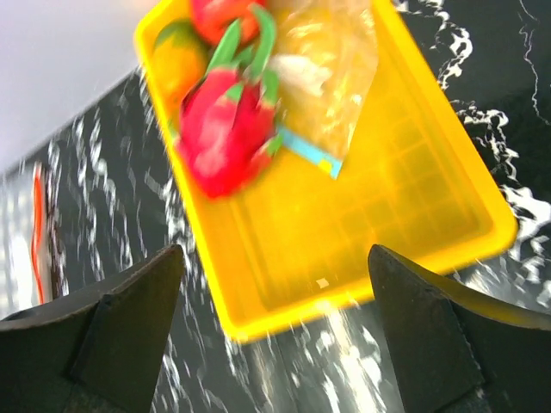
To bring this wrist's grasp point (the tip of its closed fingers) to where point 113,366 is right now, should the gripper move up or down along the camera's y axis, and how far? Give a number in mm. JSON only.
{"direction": "down", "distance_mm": 22}

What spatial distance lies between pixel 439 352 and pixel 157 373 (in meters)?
0.093

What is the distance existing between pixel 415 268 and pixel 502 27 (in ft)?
0.900

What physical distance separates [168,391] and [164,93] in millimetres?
352

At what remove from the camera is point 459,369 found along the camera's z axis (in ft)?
0.251

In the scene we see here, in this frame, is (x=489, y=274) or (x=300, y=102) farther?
(x=300, y=102)

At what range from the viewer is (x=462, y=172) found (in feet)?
0.771

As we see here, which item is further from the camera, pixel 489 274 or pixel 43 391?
pixel 489 274

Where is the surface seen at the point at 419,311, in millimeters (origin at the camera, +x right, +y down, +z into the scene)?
(41, 30, 98)

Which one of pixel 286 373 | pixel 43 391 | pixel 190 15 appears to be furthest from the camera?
pixel 190 15

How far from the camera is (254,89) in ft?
1.017

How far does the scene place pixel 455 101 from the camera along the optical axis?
0.289m

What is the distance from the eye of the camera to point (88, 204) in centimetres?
50.7

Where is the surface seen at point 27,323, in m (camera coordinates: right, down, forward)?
(-0.050, 0.022, 0.066)

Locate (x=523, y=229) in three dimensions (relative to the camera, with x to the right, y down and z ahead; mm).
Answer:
(191, 15, 261)

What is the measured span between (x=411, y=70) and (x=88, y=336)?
0.852ft

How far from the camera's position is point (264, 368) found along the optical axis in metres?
0.355

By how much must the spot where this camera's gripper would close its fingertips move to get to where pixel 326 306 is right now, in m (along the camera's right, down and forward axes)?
(0.040, 0.057, 0.117)

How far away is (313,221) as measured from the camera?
0.337 meters

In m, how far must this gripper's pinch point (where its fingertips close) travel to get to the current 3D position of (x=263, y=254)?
0.213

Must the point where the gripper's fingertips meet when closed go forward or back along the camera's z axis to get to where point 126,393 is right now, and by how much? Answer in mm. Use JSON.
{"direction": "back", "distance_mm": 54}

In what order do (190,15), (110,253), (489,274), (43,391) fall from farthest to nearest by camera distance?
(110,253) > (190,15) > (489,274) > (43,391)

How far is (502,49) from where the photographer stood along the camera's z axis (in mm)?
275

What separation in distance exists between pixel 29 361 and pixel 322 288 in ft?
0.943

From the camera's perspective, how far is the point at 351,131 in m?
0.312

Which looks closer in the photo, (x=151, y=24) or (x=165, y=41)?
(x=165, y=41)

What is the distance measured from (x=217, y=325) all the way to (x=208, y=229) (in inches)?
4.95
